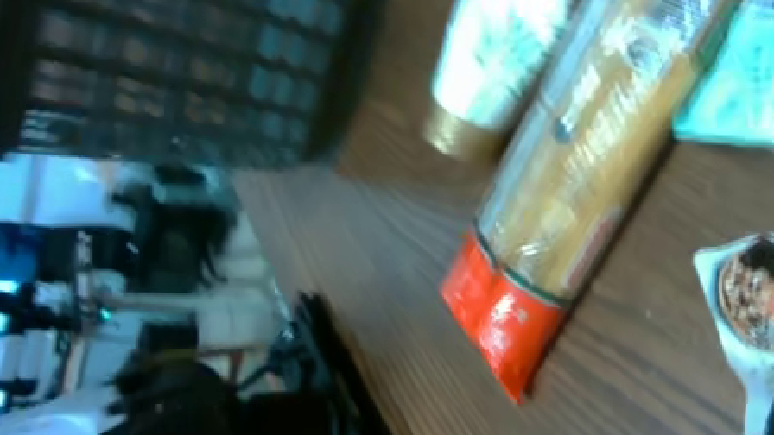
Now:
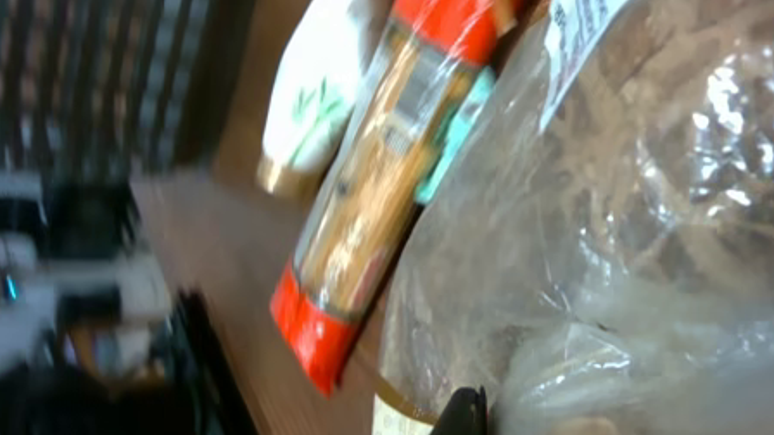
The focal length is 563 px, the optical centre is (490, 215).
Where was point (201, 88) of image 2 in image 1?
[335, 68]
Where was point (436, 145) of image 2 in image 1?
[699, 63]
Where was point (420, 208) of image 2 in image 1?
[671, 148]
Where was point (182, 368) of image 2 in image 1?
[310, 375]
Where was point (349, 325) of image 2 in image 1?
[558, 310]
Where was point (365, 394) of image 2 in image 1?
[569, 400]
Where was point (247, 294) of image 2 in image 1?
[388, 291]
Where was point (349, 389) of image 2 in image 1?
[542, 398]
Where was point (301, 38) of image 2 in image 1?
out of view
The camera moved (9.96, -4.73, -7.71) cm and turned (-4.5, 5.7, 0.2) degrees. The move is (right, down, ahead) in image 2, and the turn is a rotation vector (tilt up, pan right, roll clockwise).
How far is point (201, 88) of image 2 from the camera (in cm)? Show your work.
In image 1: (335, 68)
Lens distortion: small
With the camera's turn undone = (335, 68) rotated by (4.5, -5.7, -0.2) degrees = (267, 14)
Disparity in y = 14 − 88 = -74 px
Pixels from centre = 14 − 215 = -201 px
Depth = (focal length × move down − pixels from centre × move ahead) / disparity = (563 × (-4.73) − (-201) × (-7.71)) / (-74) = (-2662.99 − 1549.71) / (-74) = -4212.7 / (-74) = 56.9 cm
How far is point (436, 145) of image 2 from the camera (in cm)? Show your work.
In image 1: (699, 63)
Lens distortion: small
With the camera's turn undone = (699, 63) rotated by (4.5, -5.7, -0.2) degrees = (641, 19)
Disparity in x = 641 − 436 = 205 px
Pixels from centre = 641 − 490 = 151 px
Depth = (focal length × move right − pixels from centre × move ahead) / disparity = (563 × 9.96 − 151 × (-7.71)) / 205 = (5607.48 − (-1164.21)) / 205 = 6771.69 / 205 = 33.0 cm
